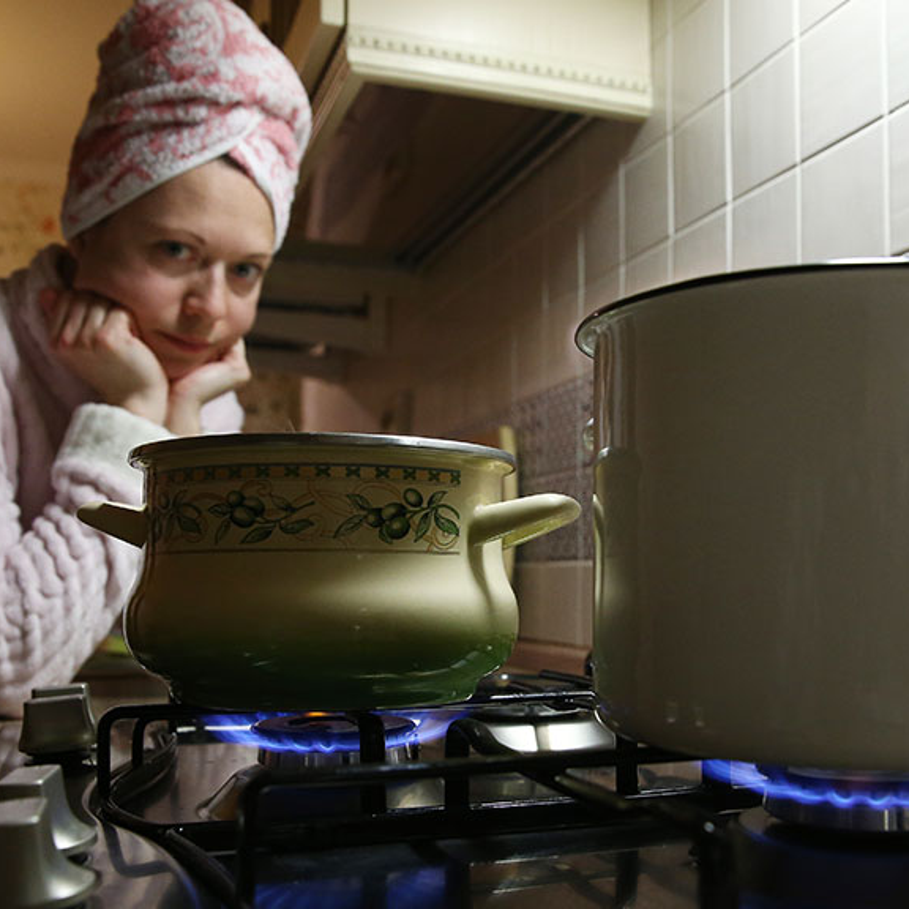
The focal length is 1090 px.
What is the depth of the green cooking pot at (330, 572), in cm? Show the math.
Opposite edges: (78, 510), (583, 510)
True size ≈ 20.5 cm
Size in the image = 583 - 78 = 505 px
Depth = focal length × true size / size in the image = 1090 × 20.5 / 505 = 44.2 cm
